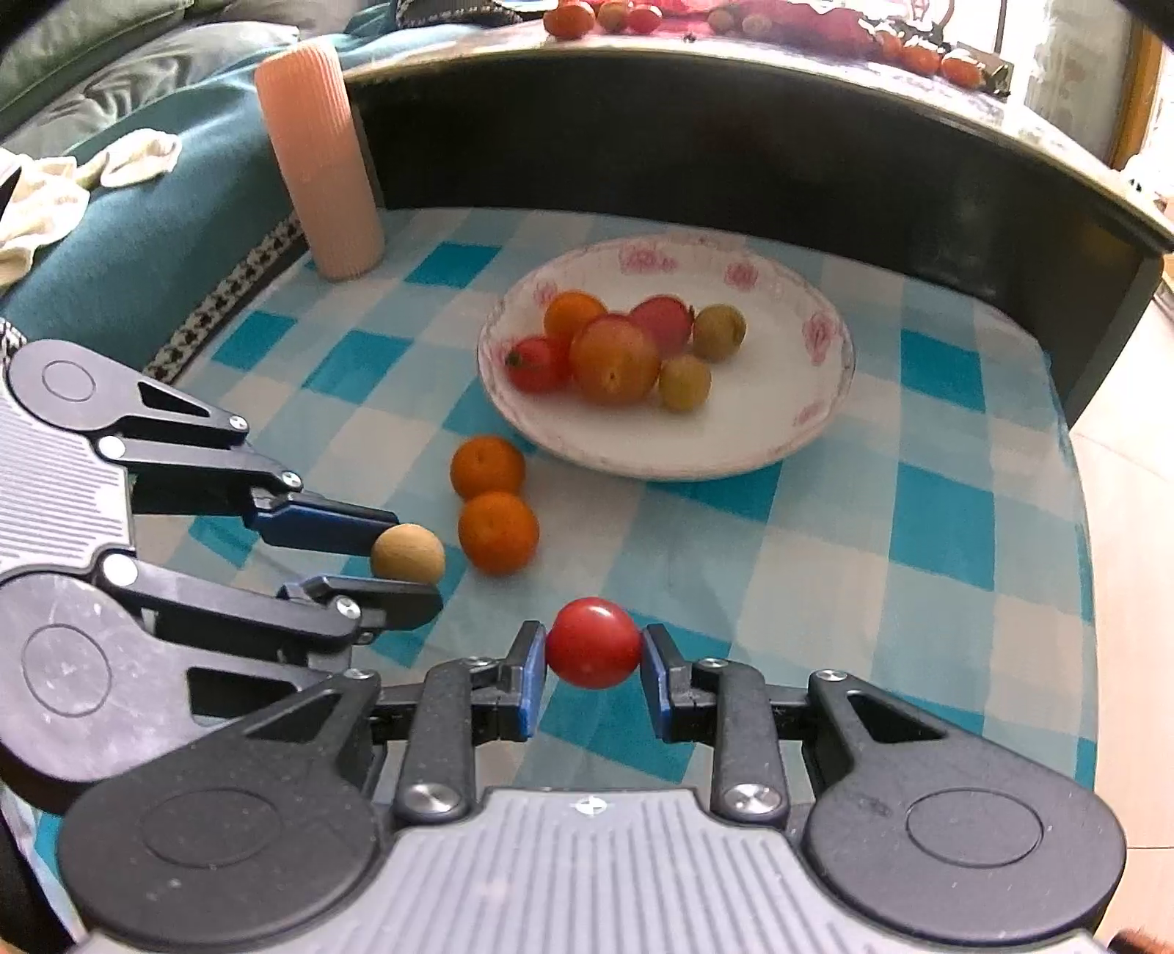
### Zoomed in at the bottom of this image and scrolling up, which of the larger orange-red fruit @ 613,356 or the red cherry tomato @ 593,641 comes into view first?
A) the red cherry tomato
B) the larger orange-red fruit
A

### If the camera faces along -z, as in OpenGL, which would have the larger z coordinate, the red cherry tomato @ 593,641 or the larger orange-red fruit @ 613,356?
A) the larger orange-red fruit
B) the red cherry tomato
B

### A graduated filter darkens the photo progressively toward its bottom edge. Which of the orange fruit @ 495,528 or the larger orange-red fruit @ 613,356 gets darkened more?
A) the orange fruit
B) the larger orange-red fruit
A

